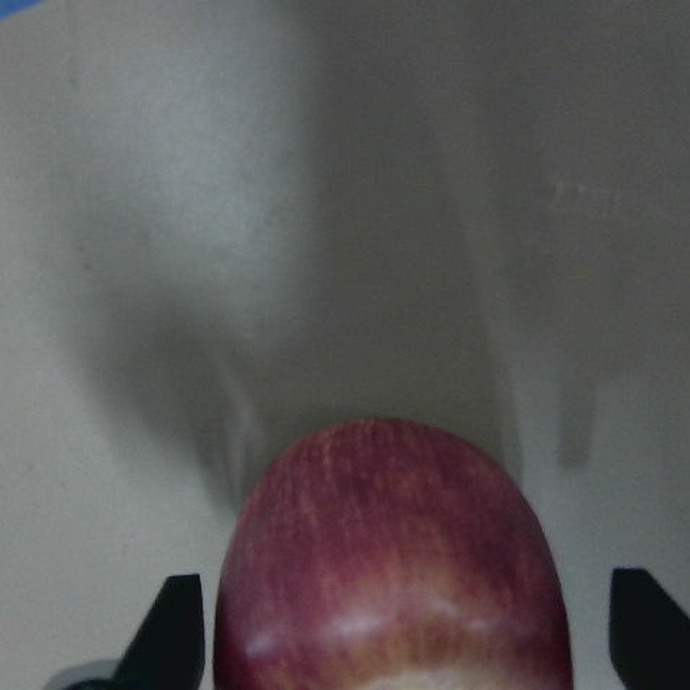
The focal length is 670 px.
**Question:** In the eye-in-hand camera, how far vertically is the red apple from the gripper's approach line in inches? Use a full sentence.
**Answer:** Relative to where the jaws point in the wrist view, the red apple is 0.9 in up.

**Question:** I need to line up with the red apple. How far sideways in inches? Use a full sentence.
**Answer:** Seen from the wrist camera, the red apple is offset from the fingertips by 0.2 in to the left.

